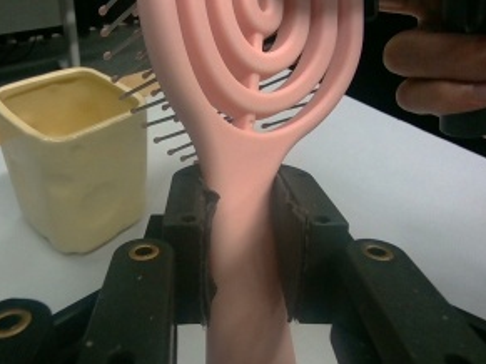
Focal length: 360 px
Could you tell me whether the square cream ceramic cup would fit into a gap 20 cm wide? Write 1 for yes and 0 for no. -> 1
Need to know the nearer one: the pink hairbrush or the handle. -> The pink hairbrush.
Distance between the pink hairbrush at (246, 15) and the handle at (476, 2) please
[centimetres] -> 10.9 cm.
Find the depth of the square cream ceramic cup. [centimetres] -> 23.5 cm.
